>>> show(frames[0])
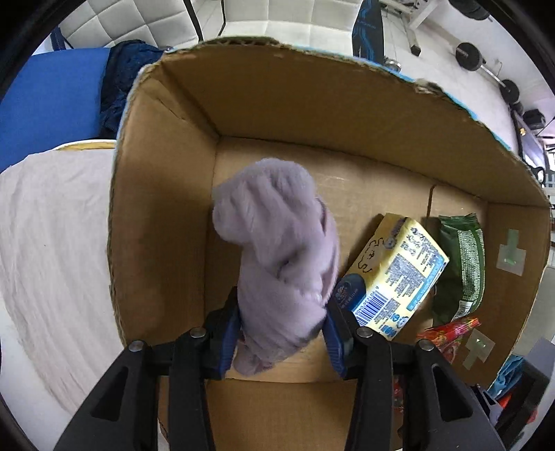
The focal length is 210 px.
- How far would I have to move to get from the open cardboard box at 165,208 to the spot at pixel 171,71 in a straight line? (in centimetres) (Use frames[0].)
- 6.4 cm
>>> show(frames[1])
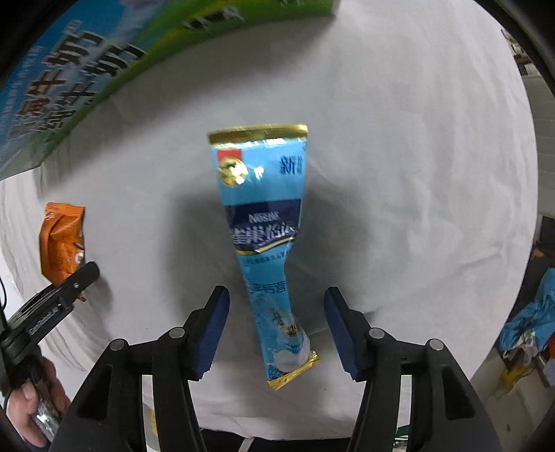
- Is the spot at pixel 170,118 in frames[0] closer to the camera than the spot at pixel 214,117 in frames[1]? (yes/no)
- yes
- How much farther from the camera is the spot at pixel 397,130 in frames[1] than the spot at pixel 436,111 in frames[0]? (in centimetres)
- 2.5 cm
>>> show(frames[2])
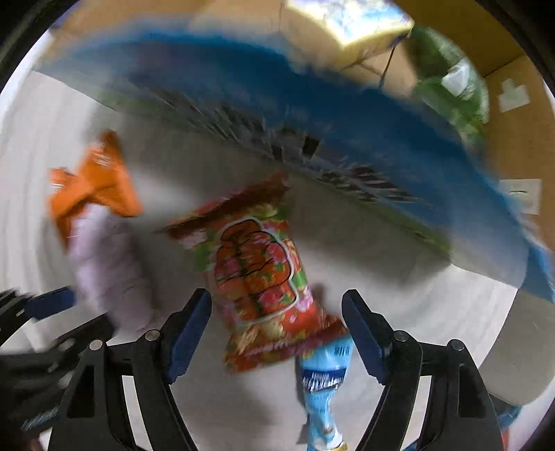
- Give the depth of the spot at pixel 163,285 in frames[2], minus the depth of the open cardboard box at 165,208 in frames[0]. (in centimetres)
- 2.5 cm
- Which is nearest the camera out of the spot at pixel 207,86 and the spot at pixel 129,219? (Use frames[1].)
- the spot at pixel 207,86
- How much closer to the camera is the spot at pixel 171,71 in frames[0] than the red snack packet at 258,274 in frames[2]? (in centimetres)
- 5.5 cm
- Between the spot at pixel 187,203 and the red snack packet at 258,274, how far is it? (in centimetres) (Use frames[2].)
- 5.8 cm
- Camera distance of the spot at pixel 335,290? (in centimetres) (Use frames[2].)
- 11.8 cm
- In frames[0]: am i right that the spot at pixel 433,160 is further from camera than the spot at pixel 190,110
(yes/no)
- yes
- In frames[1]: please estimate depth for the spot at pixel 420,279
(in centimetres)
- 11.1 cm
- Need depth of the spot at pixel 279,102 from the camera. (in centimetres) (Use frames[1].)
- 9.1 cm
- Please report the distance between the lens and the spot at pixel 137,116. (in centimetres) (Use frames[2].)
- 11.2 cm
